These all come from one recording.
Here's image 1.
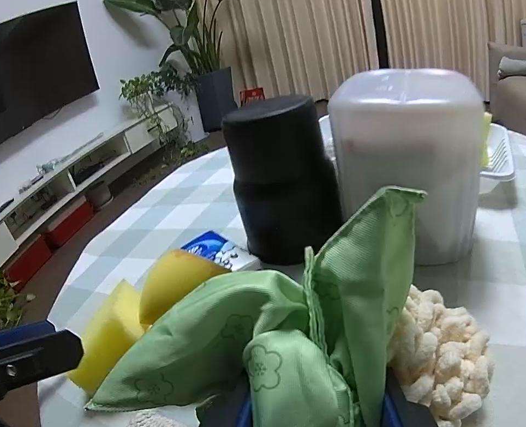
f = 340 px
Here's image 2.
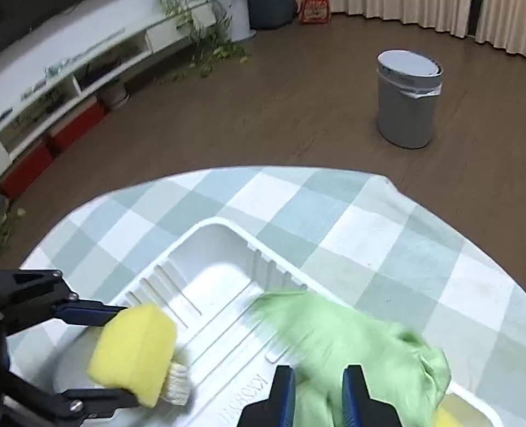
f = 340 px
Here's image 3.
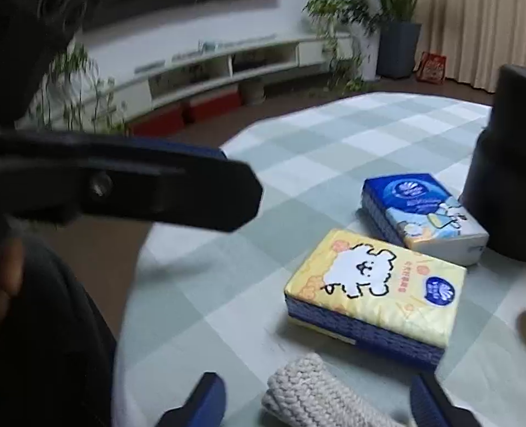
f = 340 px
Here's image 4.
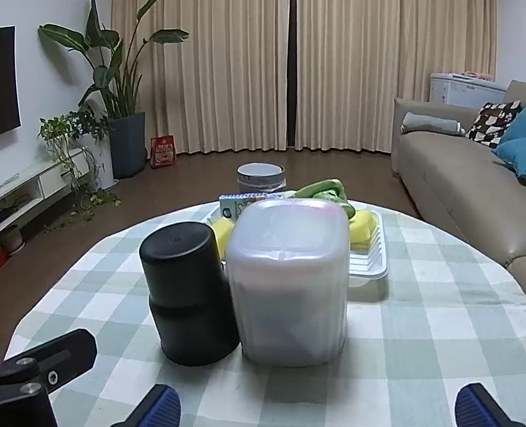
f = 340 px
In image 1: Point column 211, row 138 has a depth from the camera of 266.8 cm.
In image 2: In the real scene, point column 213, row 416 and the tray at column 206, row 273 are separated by 11.8 cm, point to point.
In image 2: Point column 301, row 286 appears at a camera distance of 21.9 cm.
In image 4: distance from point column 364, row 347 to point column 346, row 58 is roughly 287.1 cm
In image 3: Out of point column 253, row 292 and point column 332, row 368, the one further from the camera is point column 253, row 292.
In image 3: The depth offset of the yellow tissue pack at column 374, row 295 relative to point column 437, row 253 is -3.0 cm.
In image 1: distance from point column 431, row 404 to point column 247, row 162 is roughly 18.7 cm
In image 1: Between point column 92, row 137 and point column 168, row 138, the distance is 59.0 cm.
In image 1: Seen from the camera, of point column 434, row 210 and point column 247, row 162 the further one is point column 247, row 162.
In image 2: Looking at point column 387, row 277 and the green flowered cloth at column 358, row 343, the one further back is point column 387, row 277.
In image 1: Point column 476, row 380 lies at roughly 10.1 cm from the camera.
